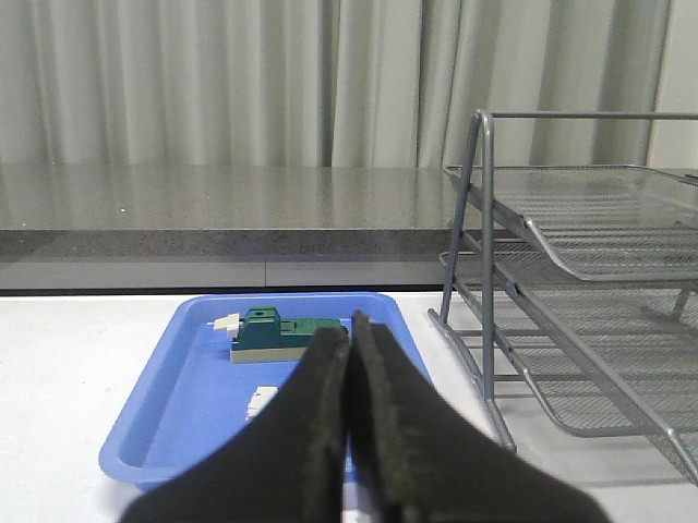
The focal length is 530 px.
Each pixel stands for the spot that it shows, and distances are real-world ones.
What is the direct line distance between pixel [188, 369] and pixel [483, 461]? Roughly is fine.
523 millimeters.
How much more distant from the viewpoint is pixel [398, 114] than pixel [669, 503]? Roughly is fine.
827 millimeters.
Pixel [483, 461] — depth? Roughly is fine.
67 millimeters.
